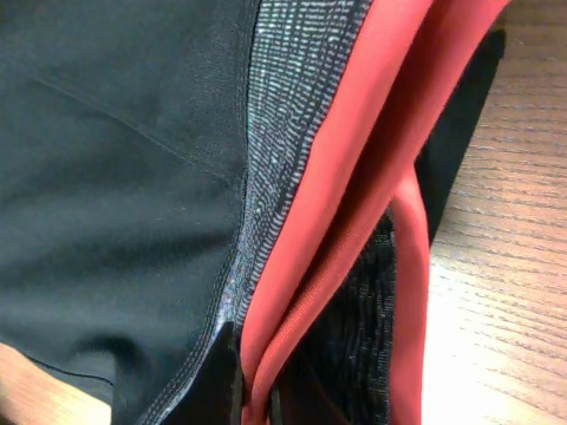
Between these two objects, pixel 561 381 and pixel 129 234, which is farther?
pixel 129 234

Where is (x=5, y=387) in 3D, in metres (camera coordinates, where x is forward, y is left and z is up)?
(0.335, 0.257, -0.162)

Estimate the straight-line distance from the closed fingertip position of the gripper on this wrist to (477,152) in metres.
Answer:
0.11

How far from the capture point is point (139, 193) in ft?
0.67

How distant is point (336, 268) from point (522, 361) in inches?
5.47

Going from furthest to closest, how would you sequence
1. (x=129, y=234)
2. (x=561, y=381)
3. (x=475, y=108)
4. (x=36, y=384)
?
(x=36, y=384)
(x=129, y=234)
(x=561, y=381)
(x=475, y=108)

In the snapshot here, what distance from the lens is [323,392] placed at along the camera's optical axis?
6.2 cm

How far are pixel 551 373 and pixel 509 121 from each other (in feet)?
0.35

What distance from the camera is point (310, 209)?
72mm

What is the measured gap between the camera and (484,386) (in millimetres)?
176

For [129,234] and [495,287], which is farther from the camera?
[129,234]

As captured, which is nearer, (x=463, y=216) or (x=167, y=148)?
(x=463, y=216)

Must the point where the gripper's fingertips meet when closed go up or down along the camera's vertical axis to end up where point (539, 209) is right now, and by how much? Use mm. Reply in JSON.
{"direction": "up", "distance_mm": 36}

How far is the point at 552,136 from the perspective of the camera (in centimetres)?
14.0

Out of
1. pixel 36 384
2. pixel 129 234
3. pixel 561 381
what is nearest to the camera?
pixel 561 381

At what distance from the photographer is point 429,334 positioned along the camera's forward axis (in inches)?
7.00

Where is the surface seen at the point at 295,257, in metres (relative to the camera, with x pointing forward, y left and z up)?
(0.073, -0.002, -0.009)

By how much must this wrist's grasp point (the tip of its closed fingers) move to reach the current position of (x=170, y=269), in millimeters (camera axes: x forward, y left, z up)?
(110, 55, 3)

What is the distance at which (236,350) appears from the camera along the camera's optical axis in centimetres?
7.8

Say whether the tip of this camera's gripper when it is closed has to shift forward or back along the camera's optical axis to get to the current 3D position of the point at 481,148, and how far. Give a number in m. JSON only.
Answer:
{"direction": "forward", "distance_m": 0.054}

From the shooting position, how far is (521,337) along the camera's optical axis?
0.16 metres

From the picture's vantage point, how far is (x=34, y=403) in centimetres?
32.4

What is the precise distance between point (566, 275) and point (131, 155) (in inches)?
7.97

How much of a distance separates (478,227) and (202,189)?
12.3cm

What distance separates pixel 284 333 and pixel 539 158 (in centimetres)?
12.2

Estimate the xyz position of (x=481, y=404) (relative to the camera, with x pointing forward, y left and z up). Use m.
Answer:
(0.179, -0.089, -0.087)

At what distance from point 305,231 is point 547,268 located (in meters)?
0.13
